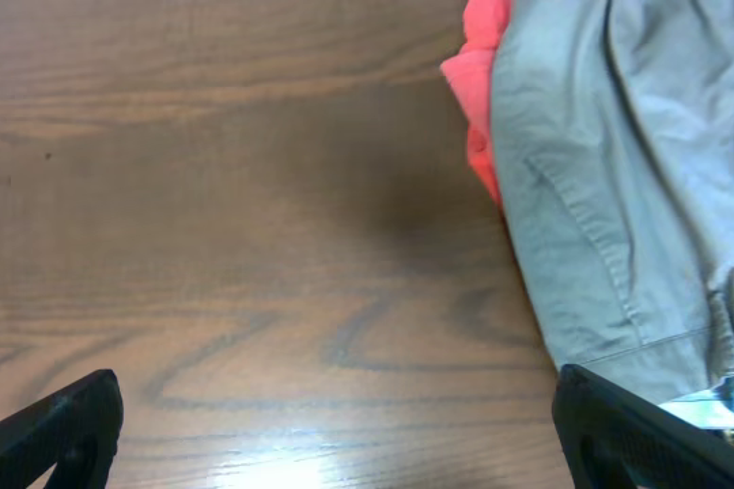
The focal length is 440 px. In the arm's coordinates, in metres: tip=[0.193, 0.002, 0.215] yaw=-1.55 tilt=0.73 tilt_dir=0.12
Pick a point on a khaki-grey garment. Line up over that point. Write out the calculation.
Khaki-grey garment: pixel (621, 177)
Spot straight below the gripper: (362, 385)
Gap right in the picture ≈ 0.184 m
Gap up in the picture ≈ 0.139 m
Picture right, in the arm's axes = (cos(yaw), sin(yaw)) = (cos(-1.55), sin(-1.55)) = (0.021, -1.000)
Picture up, in the arm's axes = (-sin(yaw), cos(yaw)) = (1.000, 0.021)
Move = gap right * picture right + gap up * picture up = 0.184 * (0.021, -1.000) + 0.139 * (1.000, 0.021) = (0.143, -0.181) m
Goal = tip + move = (0.193, 0.002) + (0.143, -0.181) = (0.336, -0.179) m
Length of the move = sqrt(0.143^2 + (-0.181)^2) = 0.231 m
Lined up before the move (within 0.02 m)? 0.231 >= 0.02, so no
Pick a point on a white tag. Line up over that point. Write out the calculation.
White tag: pixel (725, 405)
Spot straight below the gripper: (362, 385)
Gap right in the picture ≈ 0.230 m
Gap up in the picture ≈ -0.012 m
Picture right, in the arm's axes = (cos(yaw), sin(yaw)) = (cos(-1.55), sin(-1.55)) = (0.021, -1.000)
Picture up, in the arm's axes = (-sin(yaw), cos(yaw)) = (1.000, 0.021)
Move = gap right * picture right + gap up * picture up = 0.230 * (0.021, -1.000) + (-0.012) * (1.000, 0.021) = (-0.007, -0.230) m
Goal = tip + move = (0.193, 0.002) + (-0.007, -0.230) = (0.186, -0.228) m
Length of the move = sqrt((-0.007)^2 + (-0.230)^2) = 0.230 m
Lined up before the move (within 0.02 m)? 0.230 >= 0.02, so no
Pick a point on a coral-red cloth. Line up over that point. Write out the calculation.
Coral-red cloth: pixel (480, 82)
Spot straight below the gripper: (362, 385)
Gap right in the picture ≈ 0.096 m
Gap up in the picture ≈ 0.225 m
Picture right, in the arm's axes = (cos(yaw), sin(yaw)) = (cos(-1.55), sin(-1.55)) = (0.021, -1.000)
Picture up, in the arm's axes = (-sin(yaw), cos(yaw)) = (1.000, 0.021)
Move = gap right * picture right + gap up * picture up = 0.096 * (0.021, -1.000) + 0.225 * (1.000, 0.021) = (0.227, -0.091) m
Goal = tip + move = (0.193, 0.002) + (0.227, -0.091) = (0.420, -0.089) m
Length of the move = sqrt(0.227^2 + (-0.091)^2) = 0.245 m
Lined up before the move (within 0.02 m)? 0.245 >= 0.02, so no
